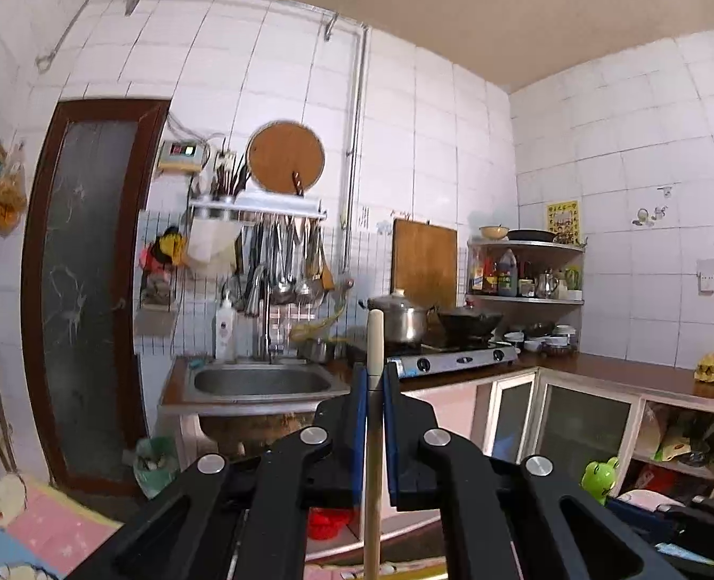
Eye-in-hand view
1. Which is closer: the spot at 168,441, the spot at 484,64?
the spot at 168,441
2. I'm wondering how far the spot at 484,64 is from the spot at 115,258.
about 2.54 m
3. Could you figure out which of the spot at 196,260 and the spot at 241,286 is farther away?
the spot at 241,286
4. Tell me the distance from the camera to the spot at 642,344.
about 1.28 m
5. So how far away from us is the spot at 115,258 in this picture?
about 1.12 m
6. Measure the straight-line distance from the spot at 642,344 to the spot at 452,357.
about 1.20 m
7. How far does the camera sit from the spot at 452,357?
about 1.22 m
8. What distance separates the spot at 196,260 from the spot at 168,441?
about 0.78 m
